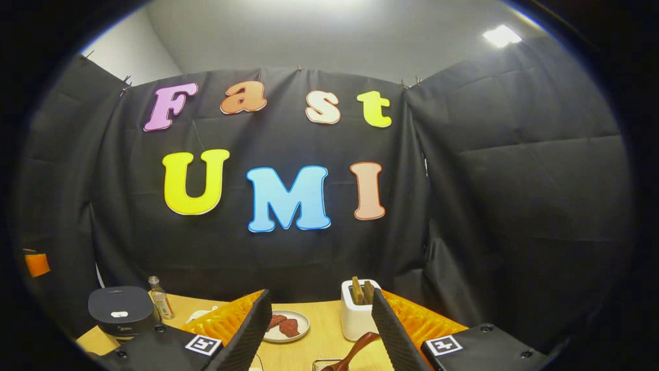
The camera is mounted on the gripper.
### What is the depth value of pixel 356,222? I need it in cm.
I'd estimate 105.7 cm.

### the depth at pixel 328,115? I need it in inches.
The camera is 43.3 in from pixel 328,115.

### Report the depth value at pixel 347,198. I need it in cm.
The depth is 106.0 cm.

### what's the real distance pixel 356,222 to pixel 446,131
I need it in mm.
It comes to 745 mm.

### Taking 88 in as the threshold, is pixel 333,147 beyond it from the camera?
No

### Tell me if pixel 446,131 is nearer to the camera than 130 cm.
Yes

